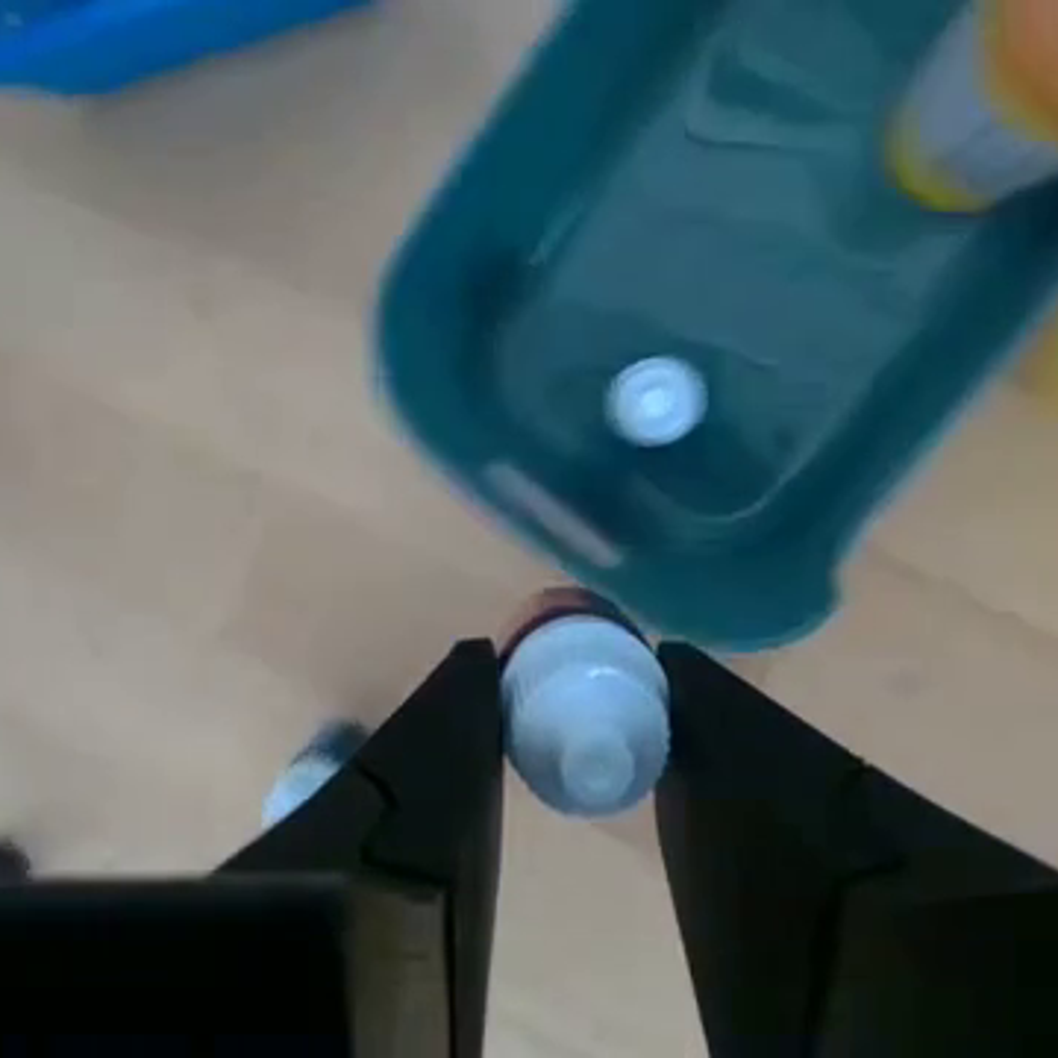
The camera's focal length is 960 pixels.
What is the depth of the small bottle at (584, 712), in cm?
9.6
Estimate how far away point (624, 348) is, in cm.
22.6
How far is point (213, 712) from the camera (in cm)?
25.8
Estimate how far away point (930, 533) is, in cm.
22.2
